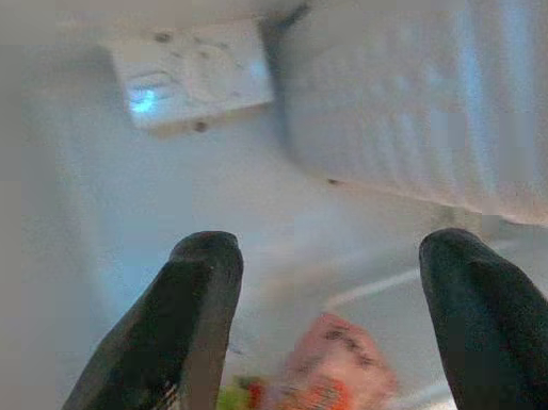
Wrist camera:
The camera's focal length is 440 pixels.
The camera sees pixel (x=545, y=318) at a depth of 6 centimetres.
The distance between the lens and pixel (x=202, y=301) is 7 centimetres.
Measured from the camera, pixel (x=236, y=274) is 10 centimetres away.
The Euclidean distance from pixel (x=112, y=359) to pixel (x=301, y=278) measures 25 centimetres.
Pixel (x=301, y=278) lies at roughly 31 centimetres from the camera.
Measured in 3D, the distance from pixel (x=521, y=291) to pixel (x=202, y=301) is 5 centimetres.
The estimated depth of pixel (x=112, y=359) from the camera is 6 centimetres.
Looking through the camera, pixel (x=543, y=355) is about 6 centimetres away.
